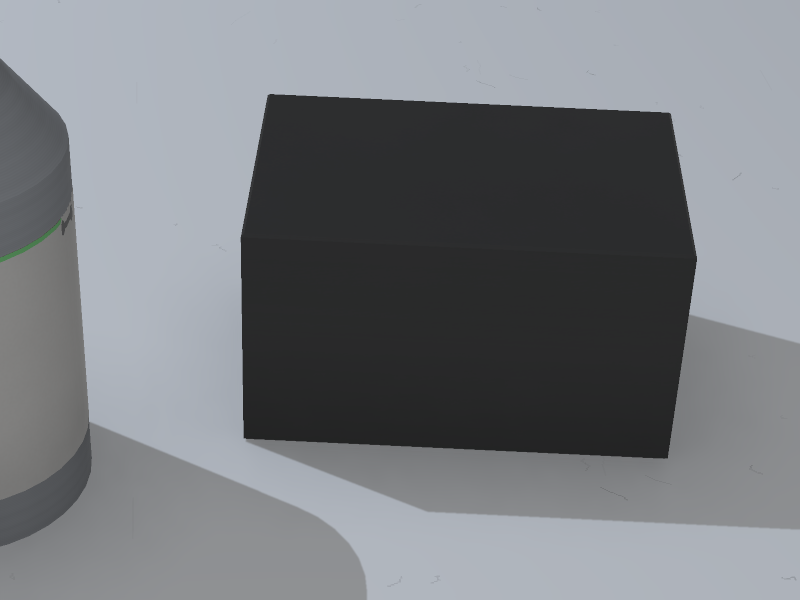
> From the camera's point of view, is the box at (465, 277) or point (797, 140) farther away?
point (797, 140)
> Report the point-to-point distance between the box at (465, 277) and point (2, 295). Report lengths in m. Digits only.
0.118
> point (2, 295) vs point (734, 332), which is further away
point (734, 332)
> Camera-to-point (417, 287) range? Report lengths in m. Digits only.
0.485
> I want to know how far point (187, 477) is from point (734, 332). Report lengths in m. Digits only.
0.174
